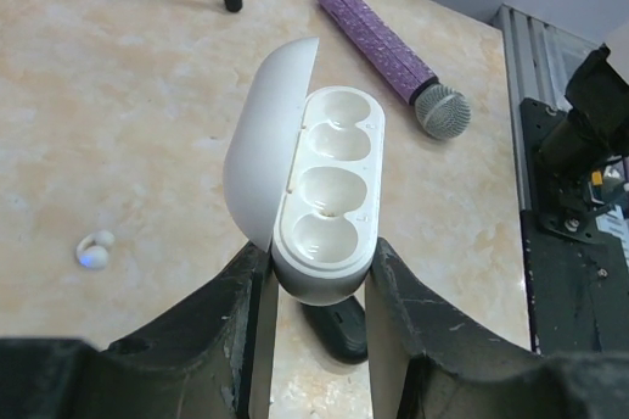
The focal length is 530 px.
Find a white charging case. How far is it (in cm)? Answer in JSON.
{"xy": [304, 151], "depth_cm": 13.2}
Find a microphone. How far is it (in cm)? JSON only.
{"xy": [437, 102], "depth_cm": 52.1}
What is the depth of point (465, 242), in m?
0.48
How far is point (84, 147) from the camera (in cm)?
40.7
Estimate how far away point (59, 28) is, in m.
0.47
